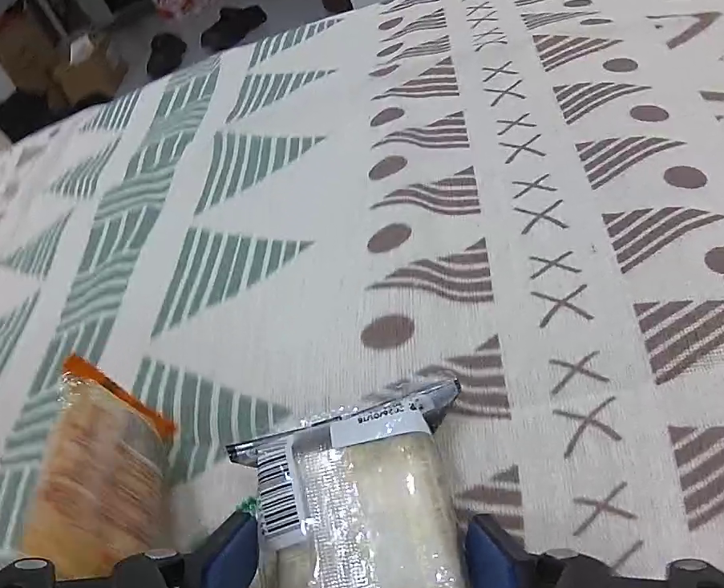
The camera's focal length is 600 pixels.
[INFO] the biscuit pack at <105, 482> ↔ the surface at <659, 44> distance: 13 inches
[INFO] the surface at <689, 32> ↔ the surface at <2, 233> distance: 19 inches
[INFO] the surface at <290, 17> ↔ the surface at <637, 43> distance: 69 inches
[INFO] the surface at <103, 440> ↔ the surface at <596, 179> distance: 8 inches
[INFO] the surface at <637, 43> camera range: 11 inches
